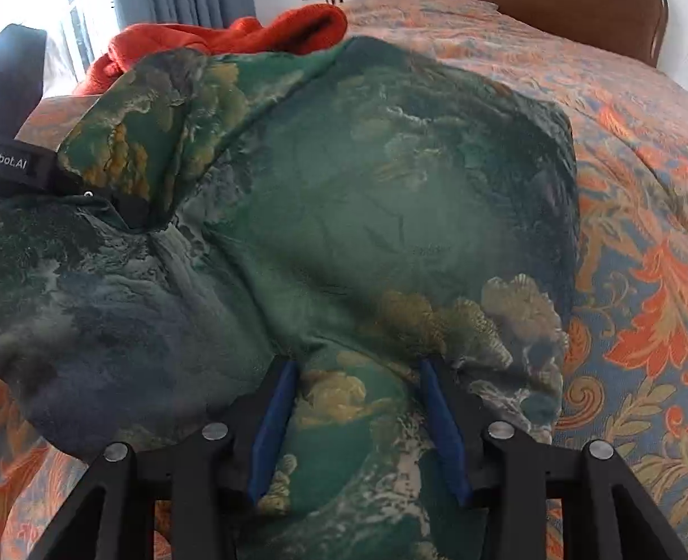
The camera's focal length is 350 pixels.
The camera sees the surface at [114, 496] at a depth of 2.0 in.
In the comparison between the surface at [176, 170] and the surface at [134, 380], the closer to the camera is the surface at [134, 380].
In this image, the depth of the surface at [305, 492] is roughly 3.0 in.
Comparing the surface at [643, 140] and the surface at [414, 253], the more distant object is the surface at [643, 140].
The surface at [423, 433] has a depth from the camera of 3.7 in.
Measured point to point, the surface at [305, 492] and the surface at [176, 170] are 5.4 in apart.
